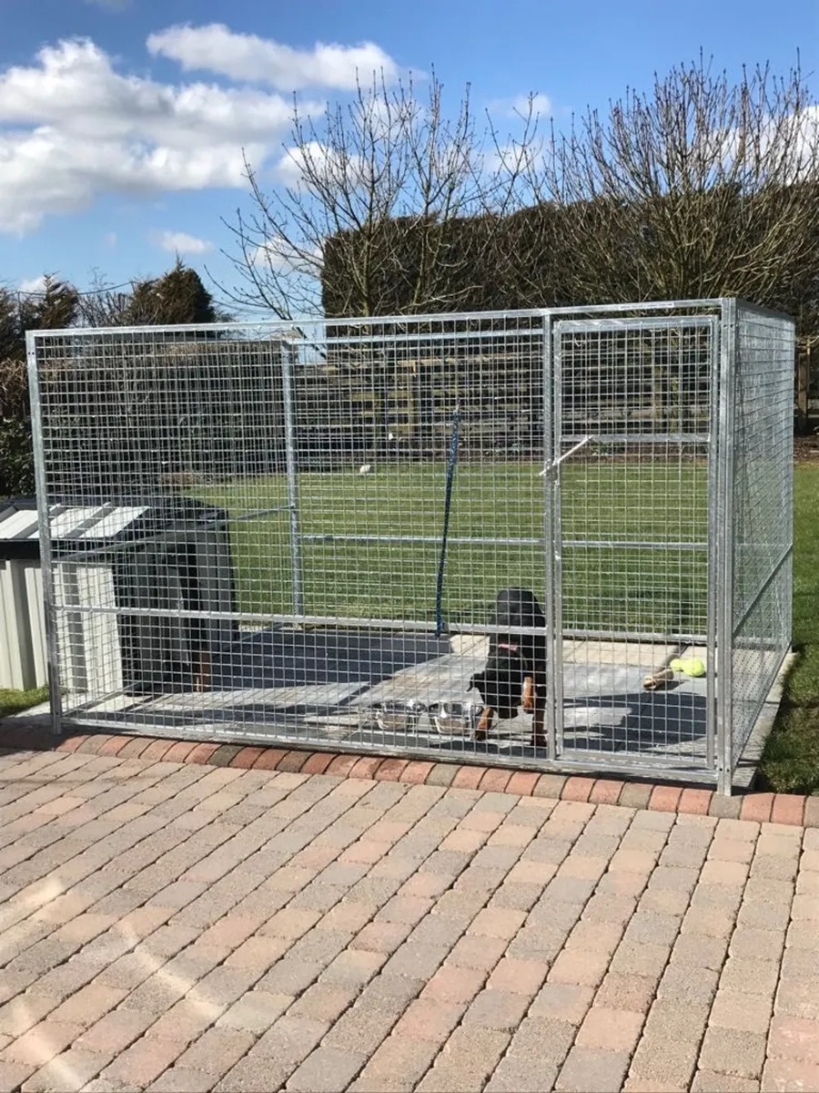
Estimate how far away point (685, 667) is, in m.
5.99
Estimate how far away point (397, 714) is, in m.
5.03
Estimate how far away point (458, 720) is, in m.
4.96
